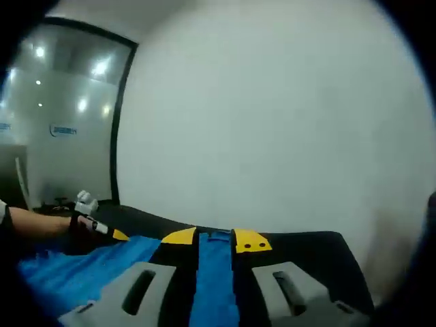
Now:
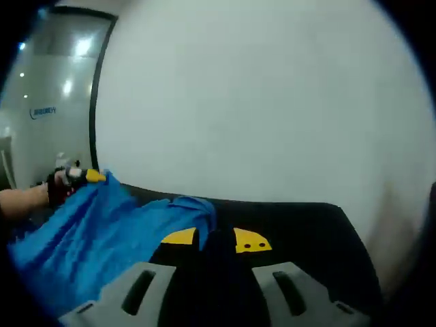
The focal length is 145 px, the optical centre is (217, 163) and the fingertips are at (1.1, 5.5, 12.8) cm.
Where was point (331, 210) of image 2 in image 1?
[330, 235]
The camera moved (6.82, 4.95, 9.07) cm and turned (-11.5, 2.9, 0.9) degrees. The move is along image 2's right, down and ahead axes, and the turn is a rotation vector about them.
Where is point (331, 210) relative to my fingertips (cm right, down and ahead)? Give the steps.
Same point in image 1: (330, 235)
Lens distortion: too large to triangulate
Depth by eye ≈ 22.0 cm
Right of the camera ≈ 24.1 cm
Down from the camera ≈ 10.1 cm
From the fingertips = (right, down, depth) - fingertips = (24.1, 10.1, 22.0) - (1.1, 5.5, 12.8) = (23.0, 4.6, 9.2) cm
Between the fingers? no
